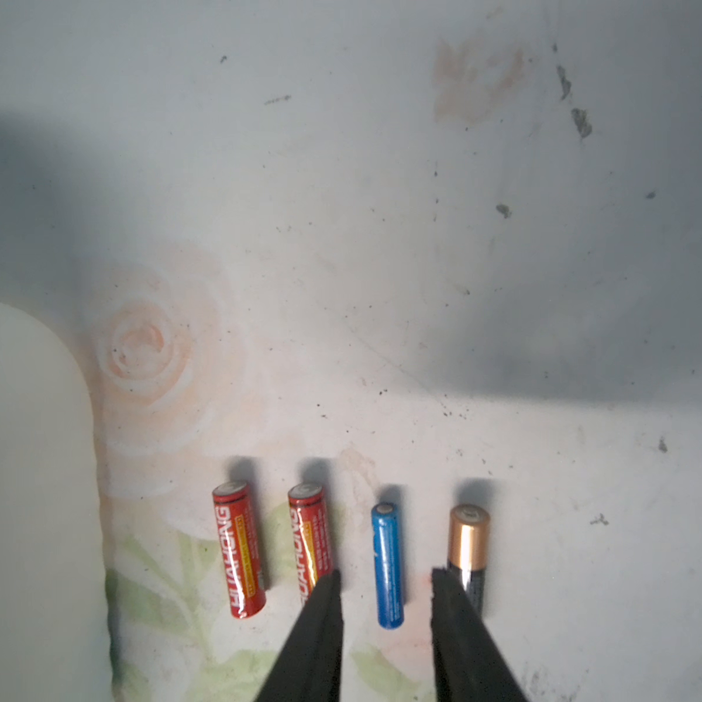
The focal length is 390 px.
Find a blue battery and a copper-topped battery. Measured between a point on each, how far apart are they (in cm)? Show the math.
Blue battery: at (385, 515), depth ≈ 14.4 cm
Copper-topped battery: at (467, 515), depth ≈ 14.0 cm
Offset in the image plane ≈ 2.9 cm
Depth offset = 14.4 - 14.0 = 0.4 cm
Distance = sqrt(offset in the image plane^2 + depth offset^2) = sqrt(2.9^2 + 0.4^2) = 2.9 cm
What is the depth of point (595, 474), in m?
0.140
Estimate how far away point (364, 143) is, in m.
0.134
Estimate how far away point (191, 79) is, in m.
0.138
